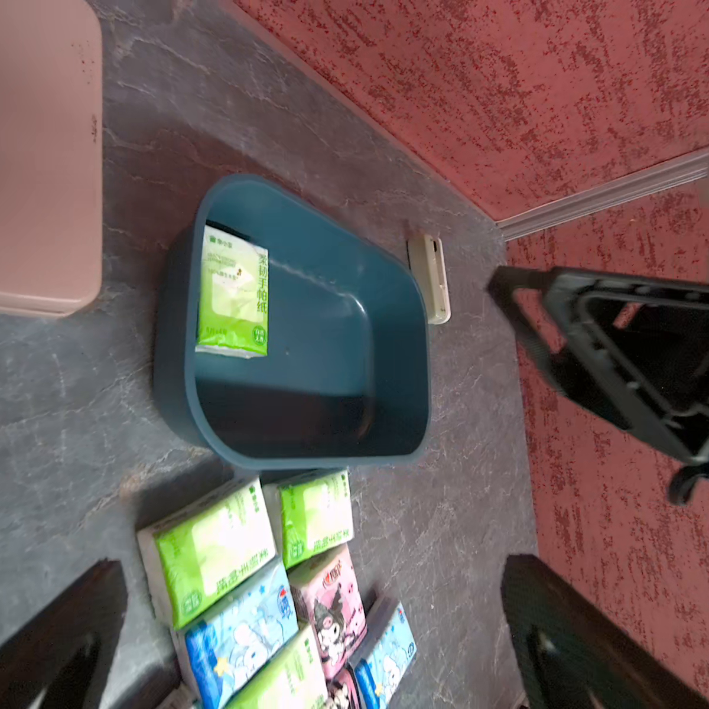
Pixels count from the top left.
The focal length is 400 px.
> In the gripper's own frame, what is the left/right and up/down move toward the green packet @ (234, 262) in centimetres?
left 5.3 centimetres, up 1.9 centimetres
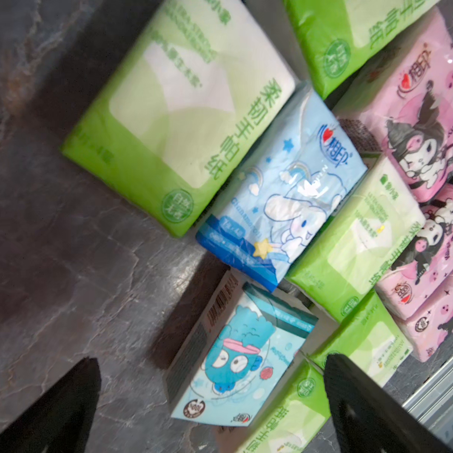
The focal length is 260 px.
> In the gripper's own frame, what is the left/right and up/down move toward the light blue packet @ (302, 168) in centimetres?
right 3.7 centimetres, up 6.0 centimetres
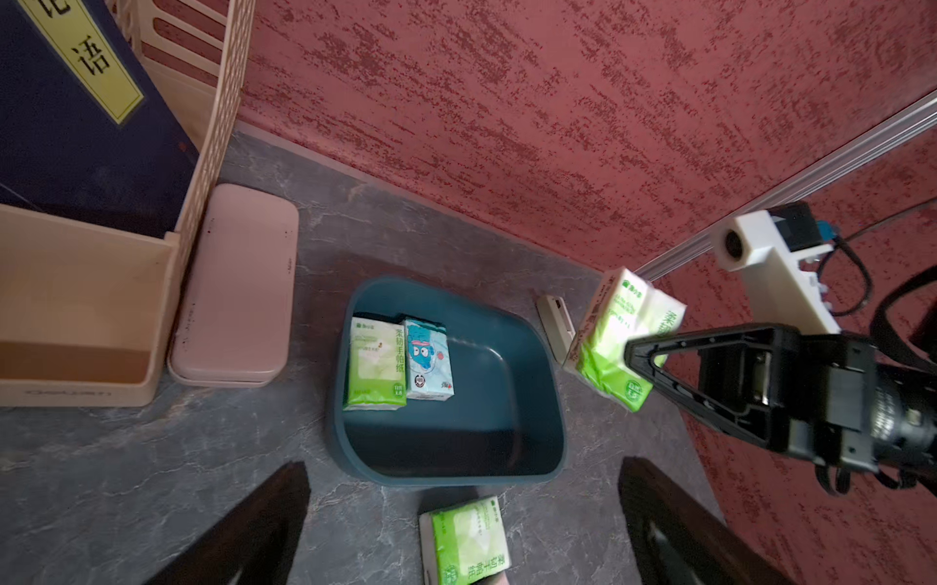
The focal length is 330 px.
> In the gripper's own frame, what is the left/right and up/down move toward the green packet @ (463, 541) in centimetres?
left 0.1 centimetres, down 20.8 centimetres
